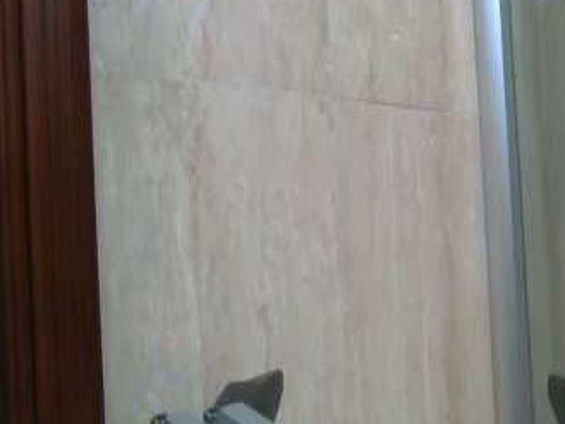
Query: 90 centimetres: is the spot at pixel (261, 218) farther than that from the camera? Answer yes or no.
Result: No.
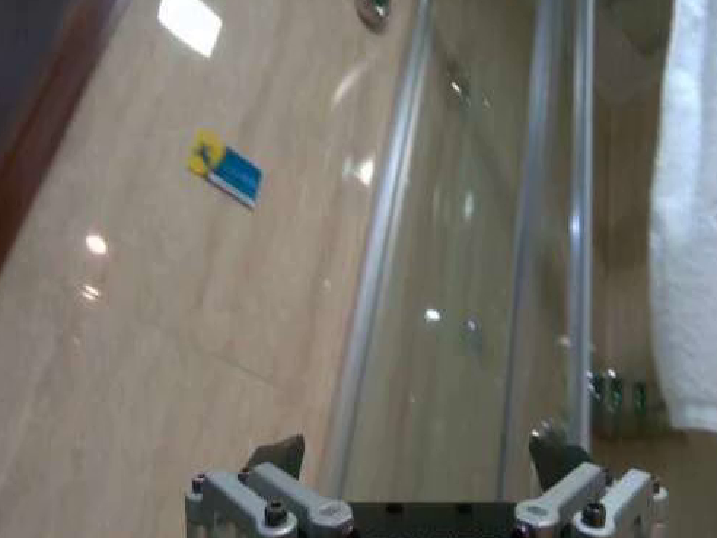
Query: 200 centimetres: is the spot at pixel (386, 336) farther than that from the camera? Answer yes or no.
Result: No.
